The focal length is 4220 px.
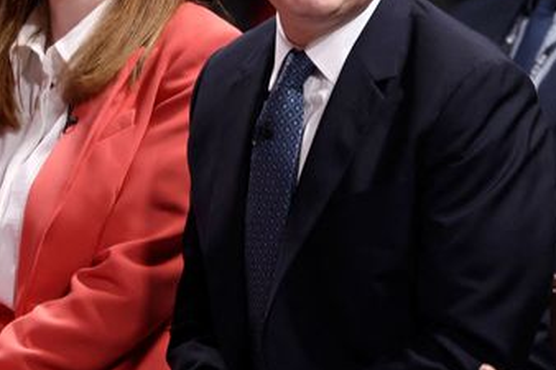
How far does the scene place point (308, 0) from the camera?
651cm

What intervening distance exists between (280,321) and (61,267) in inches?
33.1

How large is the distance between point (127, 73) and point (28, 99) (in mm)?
303

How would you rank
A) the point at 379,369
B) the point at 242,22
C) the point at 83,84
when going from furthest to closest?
the point at 242,22
the point at 83,84
the point at 379,369

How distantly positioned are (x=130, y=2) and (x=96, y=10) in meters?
0.10

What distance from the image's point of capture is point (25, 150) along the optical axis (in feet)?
24.4

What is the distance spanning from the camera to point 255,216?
21.5 feet

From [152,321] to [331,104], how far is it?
2.71ft

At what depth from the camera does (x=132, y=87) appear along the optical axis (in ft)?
23.9

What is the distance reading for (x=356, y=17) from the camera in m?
6.62

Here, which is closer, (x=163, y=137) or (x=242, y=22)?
(x=163, y=137)

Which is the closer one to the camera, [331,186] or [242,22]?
[331,186]

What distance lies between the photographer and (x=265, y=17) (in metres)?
10.4

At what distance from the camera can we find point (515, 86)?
21.0 ft

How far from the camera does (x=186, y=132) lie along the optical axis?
725 cm

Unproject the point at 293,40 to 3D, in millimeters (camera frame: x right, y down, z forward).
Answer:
(25, -229, 6686)

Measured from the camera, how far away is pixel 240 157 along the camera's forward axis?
667 centimetres

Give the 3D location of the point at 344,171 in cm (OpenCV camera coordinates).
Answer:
(10, -2, 634)

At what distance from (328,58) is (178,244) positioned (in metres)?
0.75

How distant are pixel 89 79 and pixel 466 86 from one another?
3.59 feet

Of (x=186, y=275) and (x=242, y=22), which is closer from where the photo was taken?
(x=186, y=275)

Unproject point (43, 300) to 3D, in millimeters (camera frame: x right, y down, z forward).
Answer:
(-399, 196, 7182)

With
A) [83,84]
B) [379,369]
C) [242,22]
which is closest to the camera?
[379,369]
